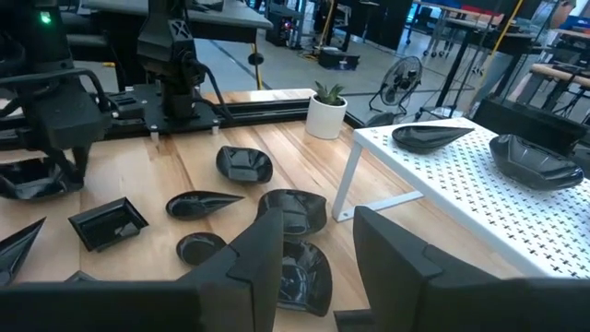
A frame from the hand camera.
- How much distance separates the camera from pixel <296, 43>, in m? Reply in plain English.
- From the lens, pixel <296, 43> is about 4.872 m away.
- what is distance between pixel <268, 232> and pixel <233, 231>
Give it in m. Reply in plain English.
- The distance separating pixel <268, 232> and pixel <233, 231> is roughly 0.304 m.
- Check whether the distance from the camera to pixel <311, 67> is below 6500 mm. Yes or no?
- Yes.
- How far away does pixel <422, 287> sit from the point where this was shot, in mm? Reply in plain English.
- Along the camera's viewing axis, pixel <422, 287> is 61 mm out.
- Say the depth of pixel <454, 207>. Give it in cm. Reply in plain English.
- Relative to the camera, pixel <454, 207> sits at a depth of 25.5 cm.
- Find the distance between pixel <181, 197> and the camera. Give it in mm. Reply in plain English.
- Pixel <181, 197> lies at roughly 388 mm from the camera.
